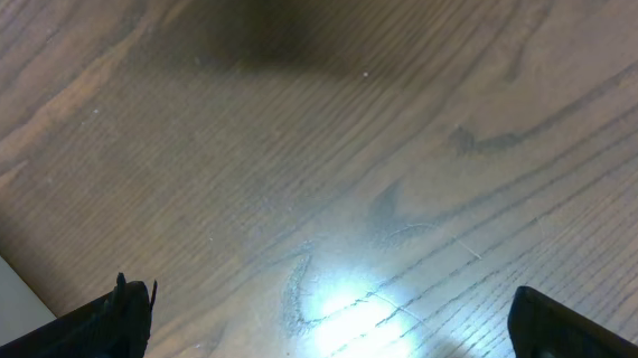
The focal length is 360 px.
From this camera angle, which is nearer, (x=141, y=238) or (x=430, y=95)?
(x=430, y=95)

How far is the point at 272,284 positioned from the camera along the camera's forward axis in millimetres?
257

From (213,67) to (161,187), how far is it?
9.0cm

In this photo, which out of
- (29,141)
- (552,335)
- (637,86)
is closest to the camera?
(552,335)

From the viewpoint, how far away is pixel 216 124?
0.817 ft

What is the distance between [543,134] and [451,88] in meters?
0.07

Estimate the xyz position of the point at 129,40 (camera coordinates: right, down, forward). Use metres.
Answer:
(-0.128, -0.094, 0.248)

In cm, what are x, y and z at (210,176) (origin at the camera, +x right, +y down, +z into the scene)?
(-7.4, -0.2, 25.3)

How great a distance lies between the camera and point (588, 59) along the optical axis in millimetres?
227

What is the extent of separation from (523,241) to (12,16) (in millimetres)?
381

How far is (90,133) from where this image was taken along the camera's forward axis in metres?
0.26

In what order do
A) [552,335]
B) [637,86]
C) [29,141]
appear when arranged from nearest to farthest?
[552,335] < [637,86] < [29,141]

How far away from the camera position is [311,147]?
246mm

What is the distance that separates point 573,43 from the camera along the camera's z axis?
0.745ft

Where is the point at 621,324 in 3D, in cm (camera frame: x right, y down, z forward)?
(21.0, 10.1, 24.3)

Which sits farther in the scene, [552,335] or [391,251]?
[391,251]

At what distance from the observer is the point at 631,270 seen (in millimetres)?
239

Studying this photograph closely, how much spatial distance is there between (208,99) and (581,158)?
252mm

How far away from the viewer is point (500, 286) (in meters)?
0.25

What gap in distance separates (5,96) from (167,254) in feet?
0.52

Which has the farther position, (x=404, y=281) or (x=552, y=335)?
(x=404, y=281)

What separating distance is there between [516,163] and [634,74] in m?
0.09

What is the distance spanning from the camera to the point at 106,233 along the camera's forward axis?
0.26m
